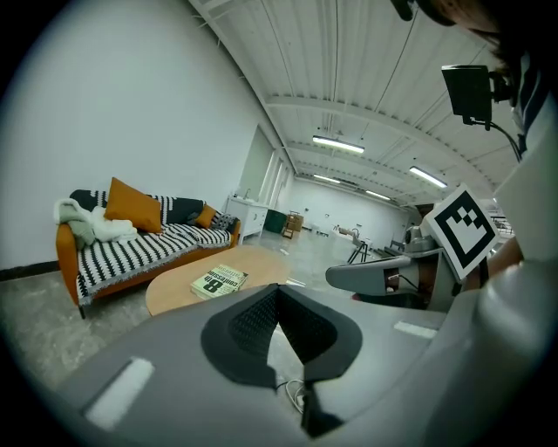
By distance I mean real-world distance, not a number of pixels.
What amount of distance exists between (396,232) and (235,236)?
5.675m

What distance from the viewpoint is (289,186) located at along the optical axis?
183.04 inches

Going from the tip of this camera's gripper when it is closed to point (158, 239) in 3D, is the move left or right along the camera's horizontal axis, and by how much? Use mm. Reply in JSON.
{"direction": "left", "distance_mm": 929}

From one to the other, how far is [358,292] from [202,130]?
1993 millimetres

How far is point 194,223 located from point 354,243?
9.872 ft

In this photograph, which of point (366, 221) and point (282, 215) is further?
point (366, 221)

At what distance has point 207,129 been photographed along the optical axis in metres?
1.374

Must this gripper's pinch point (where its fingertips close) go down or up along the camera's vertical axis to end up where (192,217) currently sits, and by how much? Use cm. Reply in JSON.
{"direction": "up", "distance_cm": 8.8}

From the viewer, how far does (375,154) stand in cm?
279.8

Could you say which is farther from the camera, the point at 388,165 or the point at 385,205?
the point at 385,205

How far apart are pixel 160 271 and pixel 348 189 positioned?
5.205 metres

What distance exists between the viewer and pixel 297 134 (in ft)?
10.427

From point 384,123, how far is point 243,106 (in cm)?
231.8

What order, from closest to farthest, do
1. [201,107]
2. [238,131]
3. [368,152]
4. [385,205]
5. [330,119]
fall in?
[201,107] → [238,131] → [330,119] → [368,152] → [385,205]

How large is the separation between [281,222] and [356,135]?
2.979 meters

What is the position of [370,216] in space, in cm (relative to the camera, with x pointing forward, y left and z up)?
(428.3, -341.3, 17.3)

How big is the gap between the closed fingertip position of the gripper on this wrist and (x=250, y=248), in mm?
1055

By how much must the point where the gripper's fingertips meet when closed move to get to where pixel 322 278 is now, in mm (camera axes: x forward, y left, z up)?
(1727, -649, -825)

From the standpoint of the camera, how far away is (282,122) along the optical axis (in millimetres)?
2812

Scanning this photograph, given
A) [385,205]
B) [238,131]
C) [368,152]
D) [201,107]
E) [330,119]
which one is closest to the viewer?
[201,107]

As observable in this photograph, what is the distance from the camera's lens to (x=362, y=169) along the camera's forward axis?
3.856 metres

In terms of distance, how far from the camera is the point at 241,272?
0.655 metres

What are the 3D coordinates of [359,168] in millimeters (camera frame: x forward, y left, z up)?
(3818, -2704, 1759)

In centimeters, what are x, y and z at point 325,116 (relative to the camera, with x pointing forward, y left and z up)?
(215.4, -94.5, 209.4)

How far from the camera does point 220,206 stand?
2.158 m

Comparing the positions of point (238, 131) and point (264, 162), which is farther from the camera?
point (264, 162)

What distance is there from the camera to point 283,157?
426.7cm
